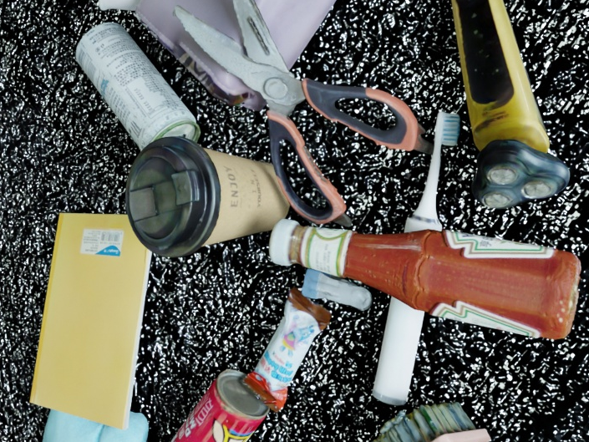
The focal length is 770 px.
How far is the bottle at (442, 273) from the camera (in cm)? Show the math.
Edges: (270, 245), (578, 298)
Real size across the line of sight ≈ 21.6 cm
Apparent size = sqrt((578 - 270)^2 + (298 - 245)^2) = 313 px
Distance from the camera = focal length * real size / apparent size = 770 * 21.6 / 313 = 53.1 cm
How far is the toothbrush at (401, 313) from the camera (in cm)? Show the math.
Edges: (446, 112), (388, 404)
Real size across the line of sight ≈ 22.2 cm
Apparent size = sqrt((446 - 388)^2 + (404 - 112)^2) = 298 px
Distance from the camera = focal length * real size / apparent size = 770 * 22.2 / 298 = 57.4 cm
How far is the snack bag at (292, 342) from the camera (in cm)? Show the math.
Edges: (311, 301), (260, 399)
Real size across the line of sight ≈ 9.3 cm
Apparent size = sqrt((311 - 260)^2 + (399 - 301)^2) = 110 px
Distance from the camera = focal length * real size / apparent size = 770 * 9.3 / 110 = 65.1 cm
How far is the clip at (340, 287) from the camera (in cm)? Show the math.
Edges: (303, 281), (371, 301)
Real size across the line of sight ≈ 5.7 cm
Apparent size = sqrt((371 - 303)^2 + (301 - 281)^2) = 71 px
Distance from the camera = focal length * real size / apparent size = 770 * 5.7 / 71 = 61.8 cm
